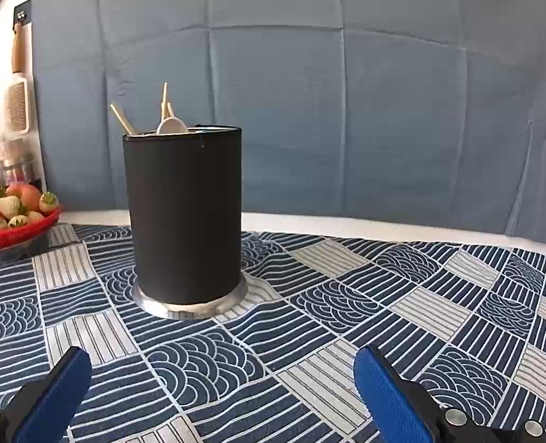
Q: Looking at this photo, what's the depth of the point at 44,83?
a) 74.8 centimetres
b) 49.1 centimetres
A: b) 49.1 centimetres
Q: Ranking the point at 121,92 and the point at 82,378 by distance from the camera, which comes out farther?
a) the point at 82,378
b) the point at 121,92
A: b) the point at 121,92
Q: Tell me how far into the scene the point at 22,237 sits, measured from the camera.
a) 30.9 centimetres
b) 63.1 centimetres
A: a) 30.9 centimetres
